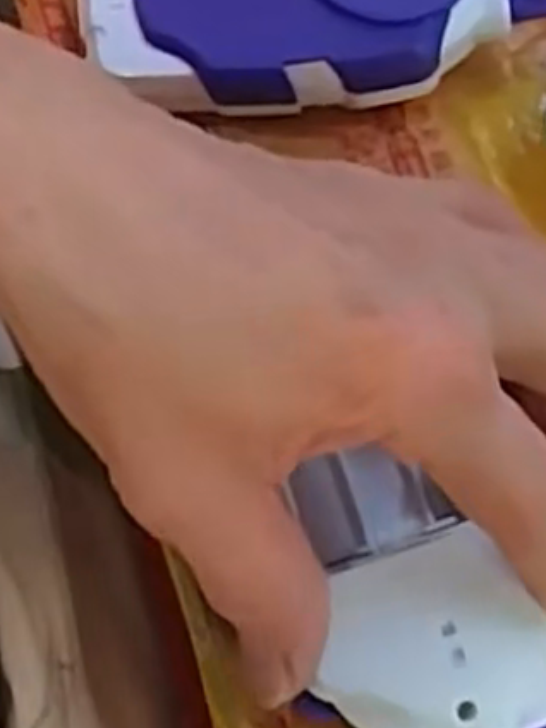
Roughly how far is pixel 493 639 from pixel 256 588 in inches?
2.17

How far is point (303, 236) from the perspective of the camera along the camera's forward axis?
0.210m

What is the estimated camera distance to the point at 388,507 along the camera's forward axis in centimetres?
27.9

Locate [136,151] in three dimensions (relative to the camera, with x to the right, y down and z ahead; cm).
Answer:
(-2.5, -3.9, 21.4)

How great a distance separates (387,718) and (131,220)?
0.121 m

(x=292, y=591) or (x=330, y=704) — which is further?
(x=330, y=704)

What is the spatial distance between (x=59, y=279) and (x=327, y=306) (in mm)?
47

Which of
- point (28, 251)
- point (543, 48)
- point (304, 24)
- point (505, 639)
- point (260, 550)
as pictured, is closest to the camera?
point (28, 251)

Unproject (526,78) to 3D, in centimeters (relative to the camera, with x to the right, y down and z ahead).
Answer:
(7.0, -7.9, 31.9)

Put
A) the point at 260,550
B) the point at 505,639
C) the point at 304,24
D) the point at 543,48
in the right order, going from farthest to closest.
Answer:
the point at 543,48, the point at 304,24, the point at 505,639, the point at 260,550

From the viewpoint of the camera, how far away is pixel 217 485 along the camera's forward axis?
0.725 ft

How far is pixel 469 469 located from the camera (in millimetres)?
218

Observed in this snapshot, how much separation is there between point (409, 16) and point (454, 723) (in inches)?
6.37

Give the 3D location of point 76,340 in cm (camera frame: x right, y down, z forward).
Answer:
(-3.5, -0.4, 21.2)

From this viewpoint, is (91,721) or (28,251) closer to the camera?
(28,251)

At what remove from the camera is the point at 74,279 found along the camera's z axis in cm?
20.7

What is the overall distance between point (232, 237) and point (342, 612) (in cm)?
9.1

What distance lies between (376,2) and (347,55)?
1.5 cm

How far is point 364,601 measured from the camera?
256 mm

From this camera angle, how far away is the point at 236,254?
0.207 m

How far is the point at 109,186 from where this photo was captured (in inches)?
8.27

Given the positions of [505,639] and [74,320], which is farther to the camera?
[505,639]

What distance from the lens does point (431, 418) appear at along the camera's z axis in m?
0.206
